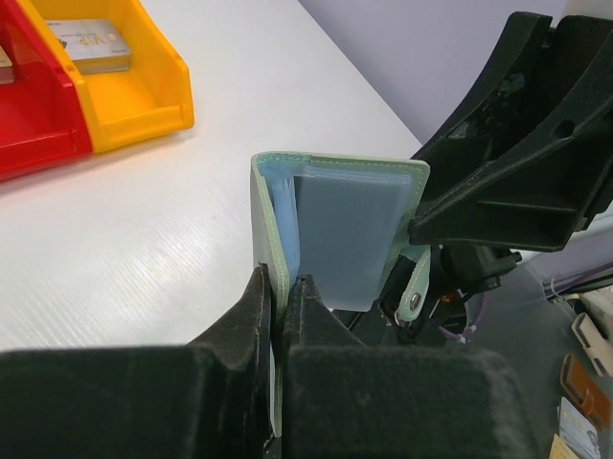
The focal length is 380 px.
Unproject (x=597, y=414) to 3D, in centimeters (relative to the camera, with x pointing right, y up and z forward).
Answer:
(49.9, -31.3, 64.3)

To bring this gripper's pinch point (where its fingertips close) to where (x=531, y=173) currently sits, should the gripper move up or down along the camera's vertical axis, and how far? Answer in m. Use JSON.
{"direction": "up", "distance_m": 0.047}

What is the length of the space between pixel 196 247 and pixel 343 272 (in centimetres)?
25.5

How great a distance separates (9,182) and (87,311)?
5.60 inches

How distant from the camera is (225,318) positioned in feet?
0.305

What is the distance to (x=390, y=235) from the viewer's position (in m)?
0.195

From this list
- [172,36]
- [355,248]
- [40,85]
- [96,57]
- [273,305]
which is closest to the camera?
[273,305]

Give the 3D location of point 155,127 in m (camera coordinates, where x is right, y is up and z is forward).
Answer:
(-0.169, 0.118, 0.411)

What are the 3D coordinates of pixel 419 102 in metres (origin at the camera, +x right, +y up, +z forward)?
(0.218, 0.260, 0.739)

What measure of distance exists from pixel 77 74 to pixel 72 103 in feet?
0.088

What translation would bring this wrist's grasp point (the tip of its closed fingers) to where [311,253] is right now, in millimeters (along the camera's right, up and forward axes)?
(8, 9, 44)

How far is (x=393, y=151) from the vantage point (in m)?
0.688

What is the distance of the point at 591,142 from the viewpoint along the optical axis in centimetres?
16.5

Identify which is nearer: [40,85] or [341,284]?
[341,284]

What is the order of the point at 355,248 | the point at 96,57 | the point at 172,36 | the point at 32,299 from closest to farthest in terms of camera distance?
the point at 355,248 < the point at 32,299 < the point at 96,57 < the point at 172,36

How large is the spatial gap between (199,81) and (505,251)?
0.461m

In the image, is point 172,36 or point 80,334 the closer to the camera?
point 80,334

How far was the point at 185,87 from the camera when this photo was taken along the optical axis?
41.7 centimetres

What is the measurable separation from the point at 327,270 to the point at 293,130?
1.360 ft

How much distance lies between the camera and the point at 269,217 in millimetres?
129

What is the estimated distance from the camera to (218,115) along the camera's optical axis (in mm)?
508

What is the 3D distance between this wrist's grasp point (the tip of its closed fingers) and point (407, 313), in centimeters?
8.5

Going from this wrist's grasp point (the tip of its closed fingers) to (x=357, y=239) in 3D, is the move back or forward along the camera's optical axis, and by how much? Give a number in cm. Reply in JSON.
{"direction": "forward", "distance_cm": 4.3}

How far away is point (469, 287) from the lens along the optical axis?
0.480m

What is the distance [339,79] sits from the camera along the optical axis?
69.5cm

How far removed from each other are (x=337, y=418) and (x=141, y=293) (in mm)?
375

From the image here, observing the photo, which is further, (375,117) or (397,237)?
(375,117)
